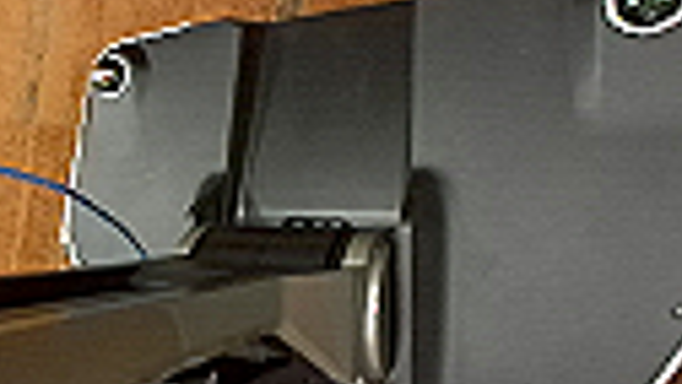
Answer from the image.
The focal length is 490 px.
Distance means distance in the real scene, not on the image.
The estimated distance from the spot at (457, 370) to the spot at (576, 94) is 233 millimetres.
From the camera, the spot at (40, 154) is more distant than the spot at (457, 370) by 642 millimetres.
Out of the spot at (235, 381) and the spot at (603, 2), the one further from the camera is the spot at (603, 2).
The distance from the camera to the spot at (576, 94) comes out to 396 millimetres.
In the real scene, the spot at (603, 2) and the spot at (430, 354) are separated by 303 millimetres, point to point.
In camera coordinates, the spot at (430, 354) has a depth of 393 millimetres.
